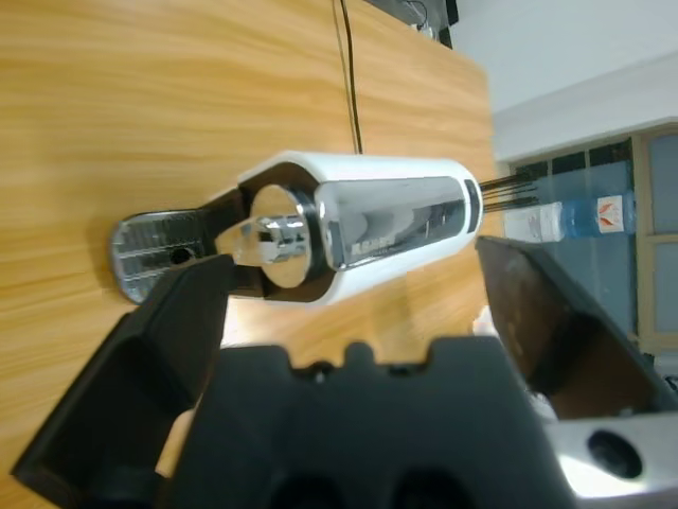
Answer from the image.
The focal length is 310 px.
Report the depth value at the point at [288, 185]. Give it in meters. 0.195
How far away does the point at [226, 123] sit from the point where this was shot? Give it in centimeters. 34.7
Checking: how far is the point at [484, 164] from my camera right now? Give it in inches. 33.6
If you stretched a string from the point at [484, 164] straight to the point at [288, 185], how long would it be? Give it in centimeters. 81.4
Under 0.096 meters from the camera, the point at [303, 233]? no
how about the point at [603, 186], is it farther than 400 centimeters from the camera no
